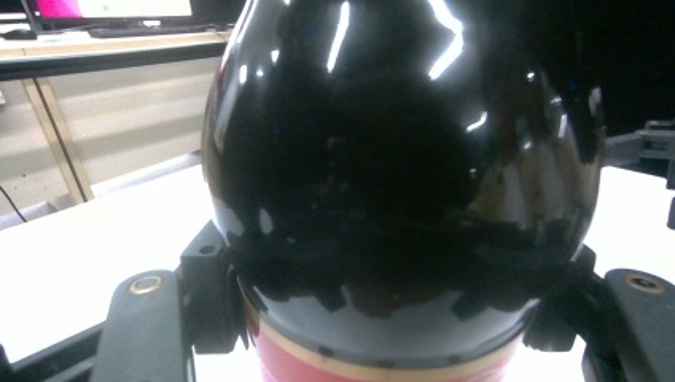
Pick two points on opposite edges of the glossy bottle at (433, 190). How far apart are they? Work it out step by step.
Physical span ≈ 6.9 cm
Endpoints: (210, 190), (596, 190)
Span in pixels = 596 - 210 = 386 px
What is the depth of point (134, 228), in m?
0.336
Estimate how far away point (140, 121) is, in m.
1.367
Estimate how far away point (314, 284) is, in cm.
6.1
